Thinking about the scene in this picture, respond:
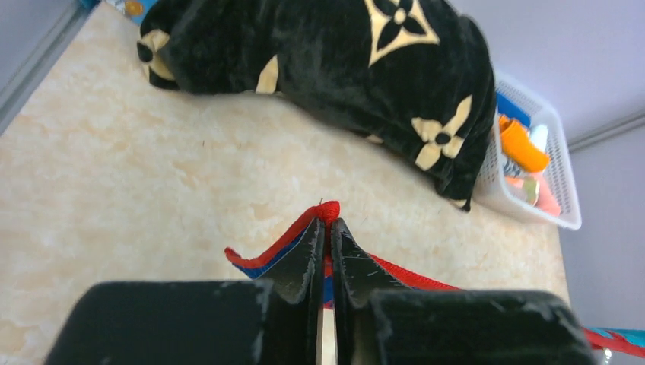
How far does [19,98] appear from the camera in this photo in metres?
0.402

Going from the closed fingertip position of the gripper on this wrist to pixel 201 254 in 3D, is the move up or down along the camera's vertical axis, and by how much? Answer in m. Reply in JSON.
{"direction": "down", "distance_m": 0.077}

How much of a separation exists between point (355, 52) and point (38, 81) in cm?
42.1

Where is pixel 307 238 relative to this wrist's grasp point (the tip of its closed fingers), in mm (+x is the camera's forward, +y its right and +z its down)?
(-34, -7, 0)

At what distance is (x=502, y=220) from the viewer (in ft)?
2.509

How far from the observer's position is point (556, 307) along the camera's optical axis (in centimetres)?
3.2

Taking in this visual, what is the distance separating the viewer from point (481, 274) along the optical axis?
674 mm

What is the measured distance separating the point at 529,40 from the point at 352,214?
21.73 inches

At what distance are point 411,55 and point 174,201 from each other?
15.92 inches

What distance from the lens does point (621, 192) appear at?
823 mm

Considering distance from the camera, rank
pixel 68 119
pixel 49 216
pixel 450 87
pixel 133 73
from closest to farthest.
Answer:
pixel 49 216
pixel 68 119
pixel 133 73
pixel 450 87

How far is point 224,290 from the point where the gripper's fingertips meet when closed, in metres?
0.116

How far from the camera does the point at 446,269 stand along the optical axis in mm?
634

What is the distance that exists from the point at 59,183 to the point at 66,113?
0.096 metres

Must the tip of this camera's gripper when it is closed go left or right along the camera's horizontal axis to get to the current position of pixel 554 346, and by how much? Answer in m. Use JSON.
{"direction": "right", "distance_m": 0.021}

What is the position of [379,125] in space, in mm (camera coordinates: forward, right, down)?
(558, 88, -97)

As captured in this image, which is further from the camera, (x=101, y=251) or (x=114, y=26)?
(x=114, y=26)

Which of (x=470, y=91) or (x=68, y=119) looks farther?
(x=470, y=91)

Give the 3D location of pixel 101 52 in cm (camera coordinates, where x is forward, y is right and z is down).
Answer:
(46.7, -32.6, -18.7)

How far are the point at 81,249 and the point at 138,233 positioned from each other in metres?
0.059

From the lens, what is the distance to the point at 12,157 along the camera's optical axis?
38.0 cm

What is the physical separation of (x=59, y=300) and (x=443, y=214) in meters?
0.629

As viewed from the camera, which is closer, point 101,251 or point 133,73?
point 101,251

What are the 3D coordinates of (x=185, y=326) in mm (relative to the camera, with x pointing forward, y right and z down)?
(31, -14, 14)

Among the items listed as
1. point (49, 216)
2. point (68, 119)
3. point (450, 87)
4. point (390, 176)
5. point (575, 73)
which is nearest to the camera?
point (49, 216)

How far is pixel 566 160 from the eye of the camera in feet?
2.601

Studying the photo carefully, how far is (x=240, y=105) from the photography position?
545mm
